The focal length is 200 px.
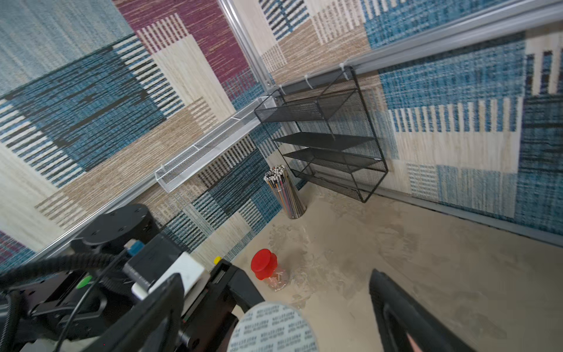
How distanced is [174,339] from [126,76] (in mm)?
692

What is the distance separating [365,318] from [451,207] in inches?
13.72

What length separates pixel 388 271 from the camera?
45.4 cm

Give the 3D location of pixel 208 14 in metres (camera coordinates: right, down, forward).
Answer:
(-0.225, -0.484, 0.640)

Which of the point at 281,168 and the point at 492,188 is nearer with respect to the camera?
the point at 492,188

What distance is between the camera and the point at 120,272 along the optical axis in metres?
0.143

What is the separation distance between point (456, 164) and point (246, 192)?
65.9cm

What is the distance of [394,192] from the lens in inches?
24.31

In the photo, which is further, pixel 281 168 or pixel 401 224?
pixel 281 168

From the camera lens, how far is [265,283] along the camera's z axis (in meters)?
0.551

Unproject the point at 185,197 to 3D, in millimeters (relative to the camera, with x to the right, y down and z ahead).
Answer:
(-329, 76, 703)

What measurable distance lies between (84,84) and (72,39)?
0.321 ft

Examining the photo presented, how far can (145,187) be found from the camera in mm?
607

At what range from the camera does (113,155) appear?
0.580 m

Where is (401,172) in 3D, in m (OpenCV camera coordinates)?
(0.356, -0.005, 0.569)

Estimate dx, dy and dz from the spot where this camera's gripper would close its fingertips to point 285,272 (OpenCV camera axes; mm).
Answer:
(19, 211, 470)

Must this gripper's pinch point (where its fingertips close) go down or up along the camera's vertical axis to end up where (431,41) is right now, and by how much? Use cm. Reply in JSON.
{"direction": "up", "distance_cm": 24.1}

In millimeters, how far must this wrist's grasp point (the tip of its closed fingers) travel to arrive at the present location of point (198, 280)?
73

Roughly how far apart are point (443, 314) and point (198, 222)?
0.714 meters

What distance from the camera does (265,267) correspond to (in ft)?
1.672

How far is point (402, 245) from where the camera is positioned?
1.582 feet

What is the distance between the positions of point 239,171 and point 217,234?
25.0cm

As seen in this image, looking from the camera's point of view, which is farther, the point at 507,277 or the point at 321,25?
the point at 321,25

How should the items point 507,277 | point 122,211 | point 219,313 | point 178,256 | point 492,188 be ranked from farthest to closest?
1. point 492,188
2. point 507,277
3. point 122,211
4. point 219,313
5. point 178,256

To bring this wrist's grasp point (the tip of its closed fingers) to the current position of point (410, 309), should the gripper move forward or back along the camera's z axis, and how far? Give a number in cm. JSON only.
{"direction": "back", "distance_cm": 2.4}

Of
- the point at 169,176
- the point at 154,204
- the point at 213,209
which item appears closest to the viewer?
the point at 169,176

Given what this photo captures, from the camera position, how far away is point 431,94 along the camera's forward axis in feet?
1.307
